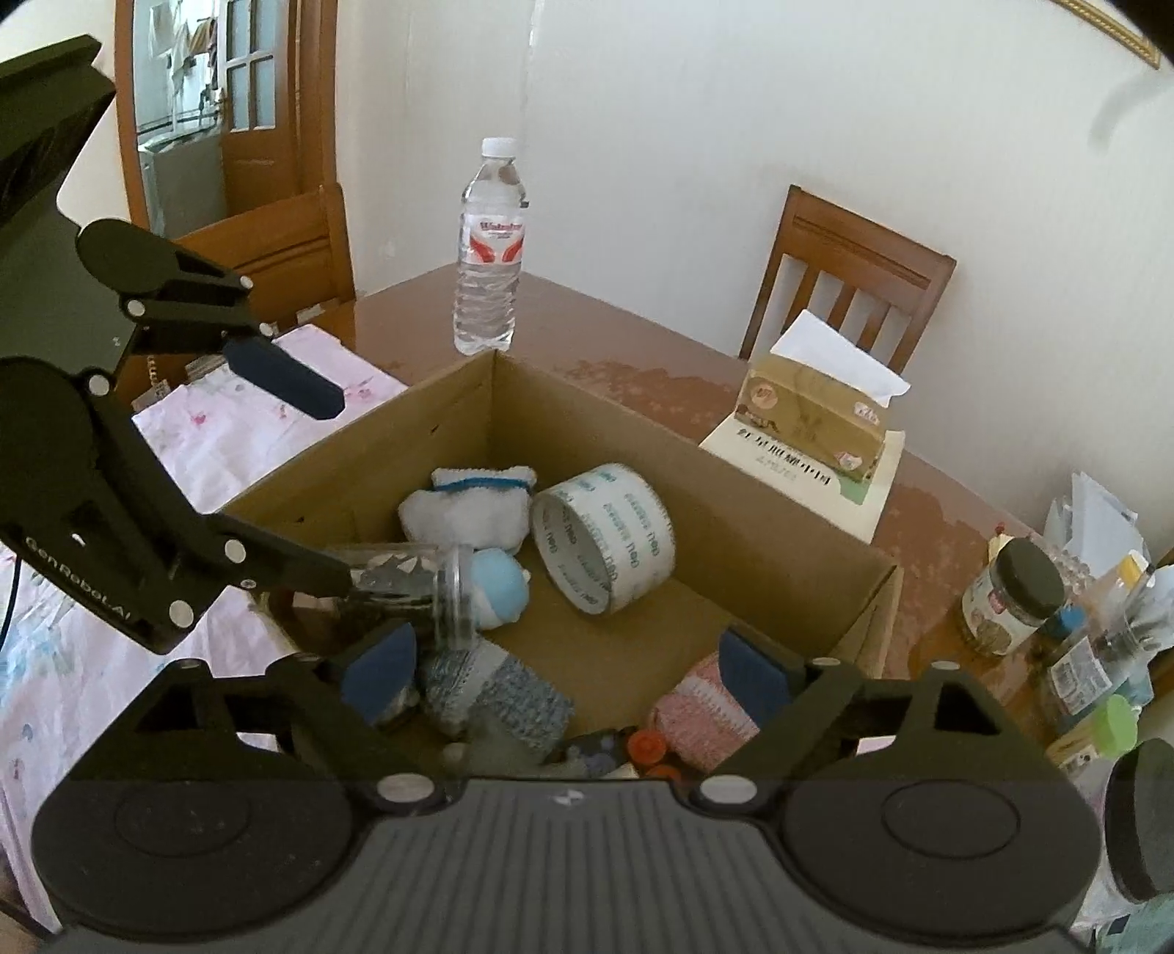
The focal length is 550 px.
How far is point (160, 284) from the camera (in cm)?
13.8
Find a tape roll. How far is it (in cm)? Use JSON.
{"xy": [601, 528], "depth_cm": 28.6}
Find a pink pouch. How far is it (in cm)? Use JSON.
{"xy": [703, 723], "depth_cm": 26.1}
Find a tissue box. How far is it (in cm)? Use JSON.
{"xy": [813, 412], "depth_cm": 42.2}
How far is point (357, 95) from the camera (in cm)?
146.6
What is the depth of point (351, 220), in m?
1.841
